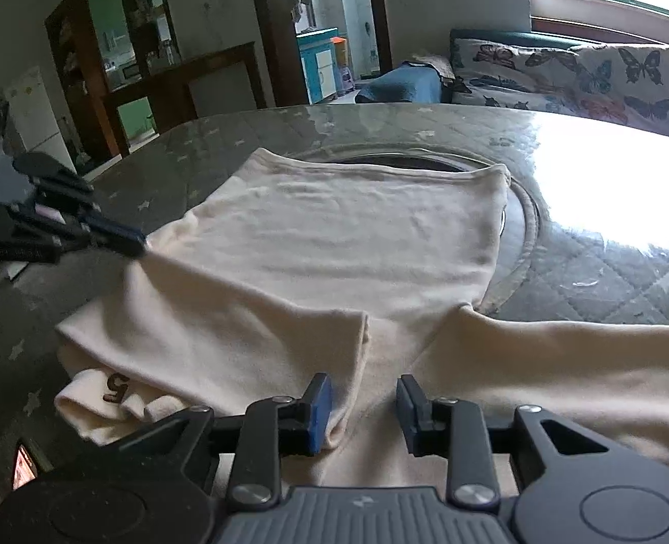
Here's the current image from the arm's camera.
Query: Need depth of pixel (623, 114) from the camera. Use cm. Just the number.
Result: 119.0
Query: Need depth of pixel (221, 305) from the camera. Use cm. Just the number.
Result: 22.8
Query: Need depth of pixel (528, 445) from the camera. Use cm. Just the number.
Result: 6.9
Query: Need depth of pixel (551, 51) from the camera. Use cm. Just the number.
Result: 127.3
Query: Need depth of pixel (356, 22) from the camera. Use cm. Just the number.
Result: 373.4
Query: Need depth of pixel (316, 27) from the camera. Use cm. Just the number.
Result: 366.9
